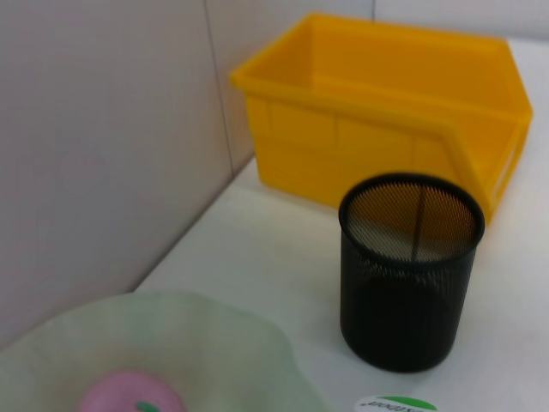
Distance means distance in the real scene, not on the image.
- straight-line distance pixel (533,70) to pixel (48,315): 59.9cm
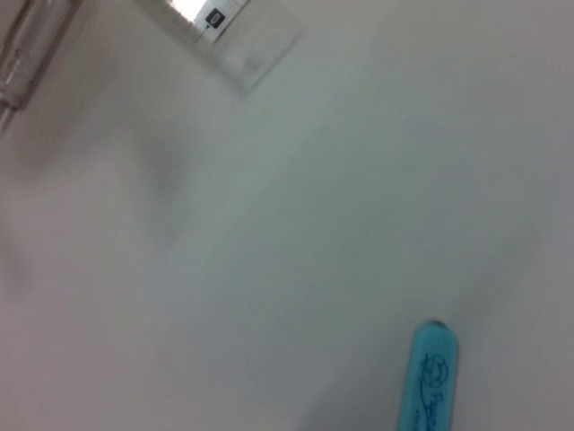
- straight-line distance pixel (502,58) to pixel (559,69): 1.9cm
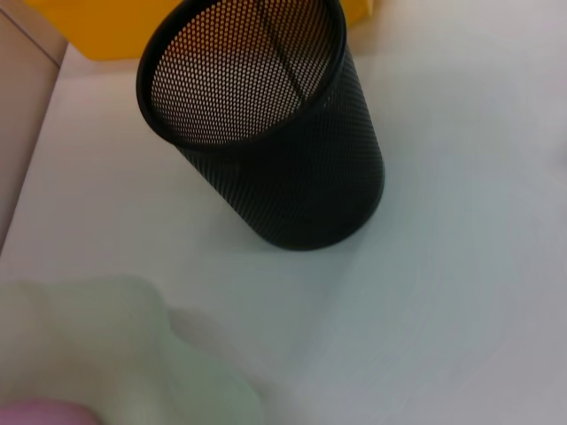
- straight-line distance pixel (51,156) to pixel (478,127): 26.8cm
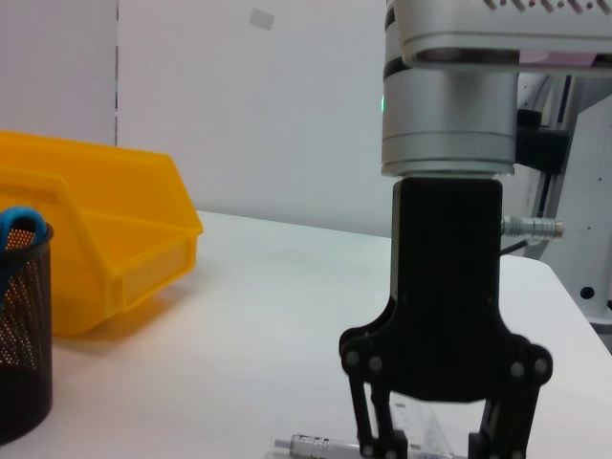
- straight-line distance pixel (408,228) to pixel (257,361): 23.4cm
